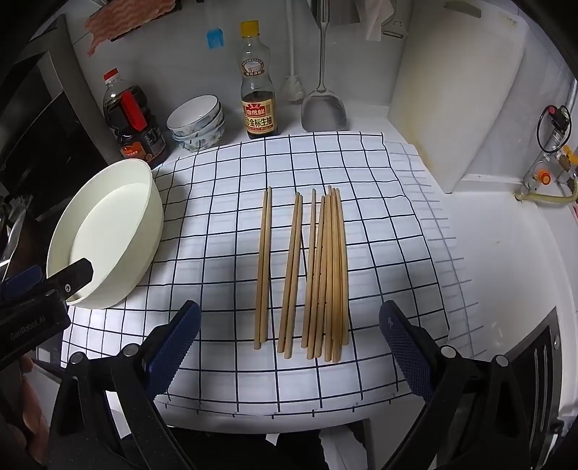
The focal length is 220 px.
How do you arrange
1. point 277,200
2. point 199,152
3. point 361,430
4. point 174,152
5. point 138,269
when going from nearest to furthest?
point 361,430, point 138,269, point 277,200, point 199,152, point 174,152

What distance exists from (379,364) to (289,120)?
505 mm

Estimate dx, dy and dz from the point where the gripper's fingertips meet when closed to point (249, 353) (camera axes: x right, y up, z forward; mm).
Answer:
(-50, -91, 113)

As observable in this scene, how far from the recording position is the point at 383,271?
0.28 meters

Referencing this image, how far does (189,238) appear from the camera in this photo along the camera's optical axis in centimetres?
32.3

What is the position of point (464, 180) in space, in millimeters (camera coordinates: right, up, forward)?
(335, 128, 318)

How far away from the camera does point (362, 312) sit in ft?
0.86

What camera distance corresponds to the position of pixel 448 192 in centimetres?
34.7

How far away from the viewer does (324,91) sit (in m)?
0.37

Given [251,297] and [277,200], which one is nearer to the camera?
[251,297]

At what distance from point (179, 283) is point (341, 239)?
0.784ft

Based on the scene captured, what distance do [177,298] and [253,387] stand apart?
0.16m

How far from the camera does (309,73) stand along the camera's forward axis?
0.37m

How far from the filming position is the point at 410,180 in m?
0.36

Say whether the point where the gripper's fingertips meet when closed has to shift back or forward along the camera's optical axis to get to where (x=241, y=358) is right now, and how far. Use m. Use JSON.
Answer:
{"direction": "forward", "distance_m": 0.110}

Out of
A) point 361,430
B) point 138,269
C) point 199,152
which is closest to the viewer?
point 361,430

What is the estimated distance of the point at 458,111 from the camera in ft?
0.80

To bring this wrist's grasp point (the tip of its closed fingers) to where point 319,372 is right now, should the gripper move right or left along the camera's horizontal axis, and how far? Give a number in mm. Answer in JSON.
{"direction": "right", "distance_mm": 33}

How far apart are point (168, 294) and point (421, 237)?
1.271ft

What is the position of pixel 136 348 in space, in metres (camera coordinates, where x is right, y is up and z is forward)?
(-0.059, -0.039, 0.064)

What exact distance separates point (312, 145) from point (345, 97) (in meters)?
0.19

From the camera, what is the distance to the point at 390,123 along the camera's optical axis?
468 millimetres

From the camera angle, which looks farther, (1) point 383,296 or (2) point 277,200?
(2) point 277,200

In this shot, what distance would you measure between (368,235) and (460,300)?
0.18m

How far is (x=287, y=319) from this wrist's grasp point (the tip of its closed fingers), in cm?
14.1

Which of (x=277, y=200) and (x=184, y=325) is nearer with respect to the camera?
(x=184, y=325)

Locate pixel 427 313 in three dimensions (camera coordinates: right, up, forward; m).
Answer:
(0.187, -0.090, 0.250)
